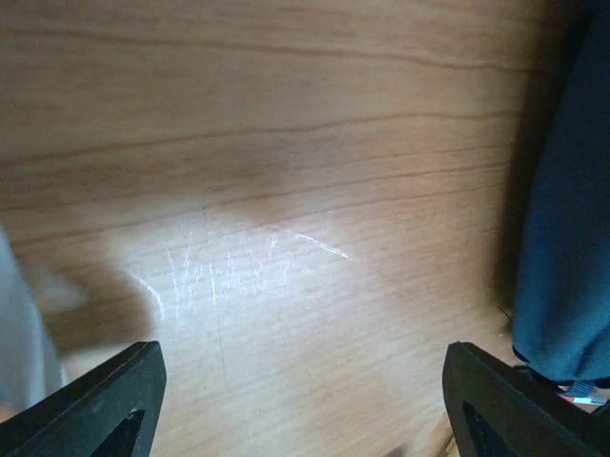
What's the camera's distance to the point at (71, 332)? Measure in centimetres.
9.2 cm
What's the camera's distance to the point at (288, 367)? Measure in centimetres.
13.5 cm
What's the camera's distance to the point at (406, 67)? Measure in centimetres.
11.0 cm
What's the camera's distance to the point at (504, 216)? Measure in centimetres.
16.5 cm
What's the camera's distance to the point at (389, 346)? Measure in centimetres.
16.1 cm
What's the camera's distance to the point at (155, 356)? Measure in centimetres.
9.1 cm
